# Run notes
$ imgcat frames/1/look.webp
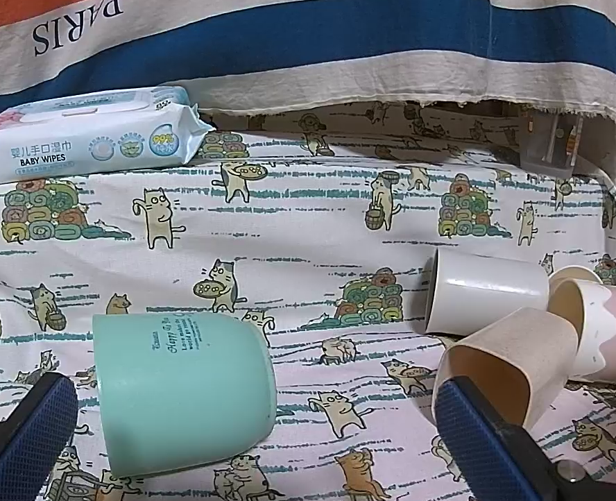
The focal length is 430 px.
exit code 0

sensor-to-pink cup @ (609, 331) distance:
26.6cm.
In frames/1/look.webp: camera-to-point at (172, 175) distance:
32.7cm.
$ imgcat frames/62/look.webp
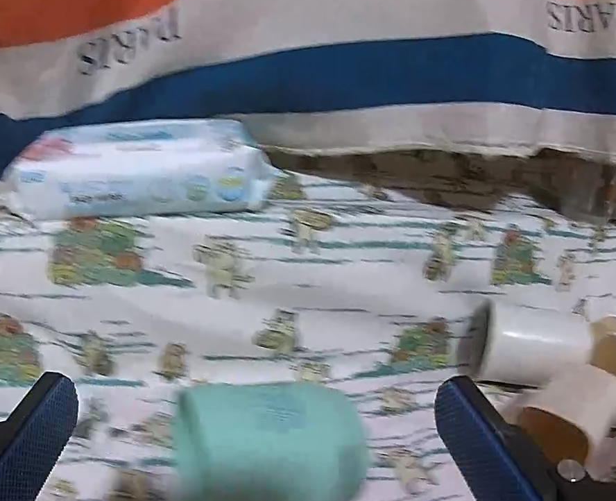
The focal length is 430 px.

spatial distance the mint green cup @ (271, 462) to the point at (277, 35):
33.6cm.
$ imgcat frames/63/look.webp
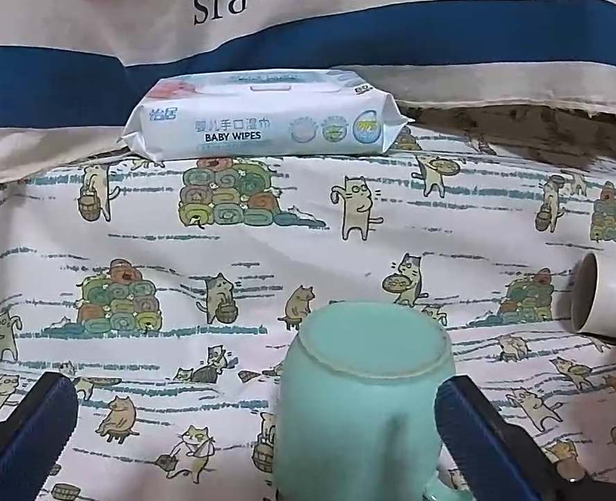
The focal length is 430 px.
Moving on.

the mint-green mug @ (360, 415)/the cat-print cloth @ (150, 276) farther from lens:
The cat-print cloth.
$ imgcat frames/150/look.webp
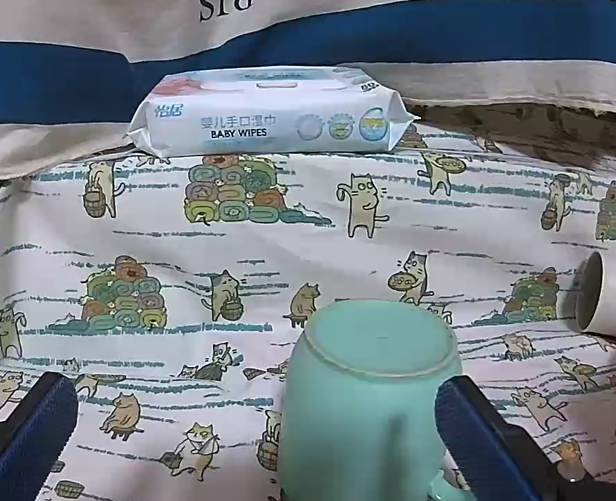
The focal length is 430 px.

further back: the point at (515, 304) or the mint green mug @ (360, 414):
The point at (515, 304).
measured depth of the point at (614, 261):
33.6cm.
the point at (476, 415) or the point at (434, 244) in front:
The point at (476, 415).
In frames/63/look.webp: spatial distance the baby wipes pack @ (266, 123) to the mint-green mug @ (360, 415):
21.6cm.
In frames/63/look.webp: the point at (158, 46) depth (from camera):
34.9cm.
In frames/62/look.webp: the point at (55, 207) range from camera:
27.7cm.
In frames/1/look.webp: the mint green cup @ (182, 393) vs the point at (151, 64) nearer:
The mint green cup @ (182, 393).
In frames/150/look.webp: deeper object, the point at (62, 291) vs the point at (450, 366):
The point at (62, 291).
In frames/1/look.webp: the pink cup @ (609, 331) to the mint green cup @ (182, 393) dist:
30.5cm.
